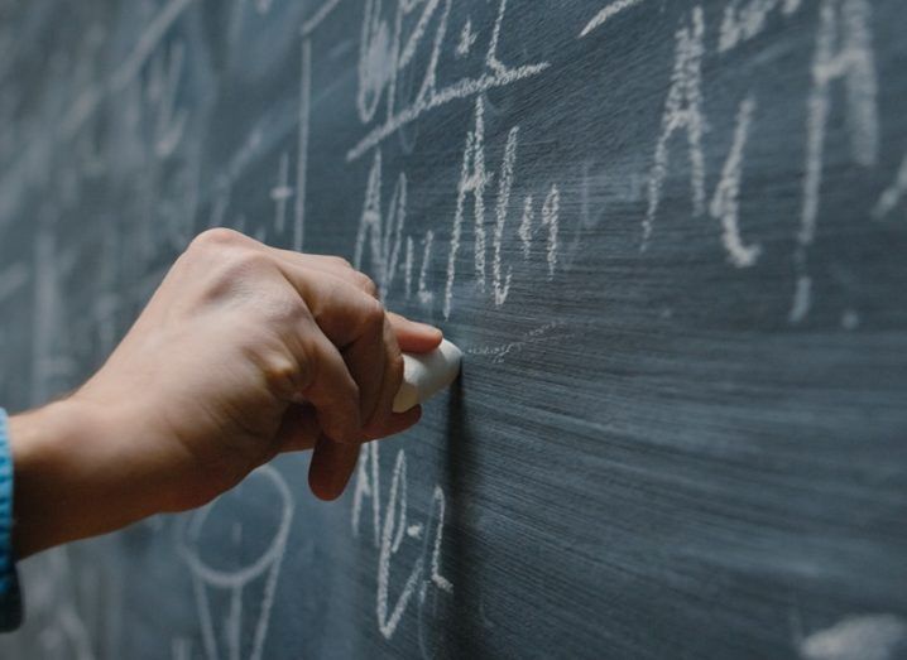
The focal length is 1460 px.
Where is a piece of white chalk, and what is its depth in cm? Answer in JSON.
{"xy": [427, 375], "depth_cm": 38.9}
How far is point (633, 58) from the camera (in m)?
0.34
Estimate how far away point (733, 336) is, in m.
0.31
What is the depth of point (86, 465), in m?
0.34
